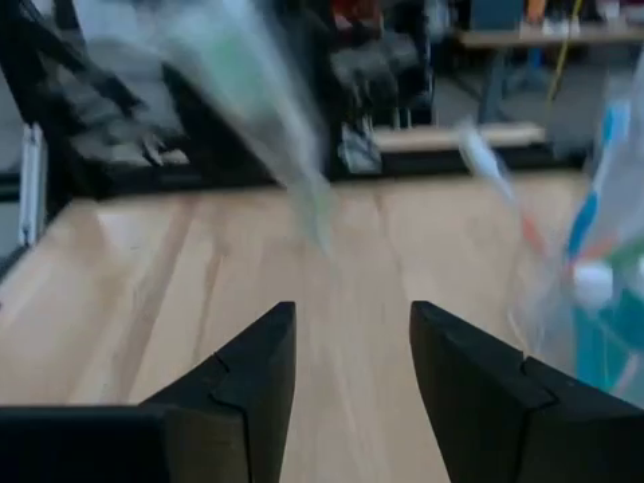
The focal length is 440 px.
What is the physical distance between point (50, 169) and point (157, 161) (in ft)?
0.464

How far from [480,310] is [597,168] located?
5.91 inches

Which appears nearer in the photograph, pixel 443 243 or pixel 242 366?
pixel 242 366

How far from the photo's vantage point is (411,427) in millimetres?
302

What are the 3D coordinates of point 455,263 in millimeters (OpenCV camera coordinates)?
(139, 23, 457)

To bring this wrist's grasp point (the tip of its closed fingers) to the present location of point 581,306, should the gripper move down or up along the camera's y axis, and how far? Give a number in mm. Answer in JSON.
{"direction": "down", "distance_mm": 25}

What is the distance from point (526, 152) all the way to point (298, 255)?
397 mm

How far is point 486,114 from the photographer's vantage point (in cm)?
259.2

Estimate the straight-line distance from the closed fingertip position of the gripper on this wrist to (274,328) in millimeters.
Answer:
28

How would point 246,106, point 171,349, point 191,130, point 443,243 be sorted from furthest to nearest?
point 443,243
point 171,349
point 191,130
point 246,106

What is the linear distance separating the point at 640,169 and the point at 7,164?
2.521ft

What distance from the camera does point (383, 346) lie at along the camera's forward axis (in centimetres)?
36.4

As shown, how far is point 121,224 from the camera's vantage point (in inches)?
21.25

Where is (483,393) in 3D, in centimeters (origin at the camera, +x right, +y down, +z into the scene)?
(2.6, 2.5, 7.0)

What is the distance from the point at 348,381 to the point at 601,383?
17.5 centimetres

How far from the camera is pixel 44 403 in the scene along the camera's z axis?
1.059ft

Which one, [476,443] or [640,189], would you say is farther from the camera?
[640,189]

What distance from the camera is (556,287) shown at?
32.3cm

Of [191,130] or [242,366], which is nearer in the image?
[242,366]

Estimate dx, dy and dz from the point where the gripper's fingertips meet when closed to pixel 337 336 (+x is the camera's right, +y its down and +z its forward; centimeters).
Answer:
(0.5, 6.2, 26.6)

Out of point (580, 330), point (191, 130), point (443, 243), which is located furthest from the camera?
point (443, 243)

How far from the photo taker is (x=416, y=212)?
21.47 inches

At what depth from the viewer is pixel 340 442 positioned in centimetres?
29.4

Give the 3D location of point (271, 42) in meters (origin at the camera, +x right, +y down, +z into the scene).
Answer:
(-0.022, -0.085, 0.185)

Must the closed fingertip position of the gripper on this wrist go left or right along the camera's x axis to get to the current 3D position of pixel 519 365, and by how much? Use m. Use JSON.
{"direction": "right", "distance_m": 0.025}

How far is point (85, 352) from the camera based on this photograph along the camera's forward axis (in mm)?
364

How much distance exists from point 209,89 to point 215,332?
0.845 ft
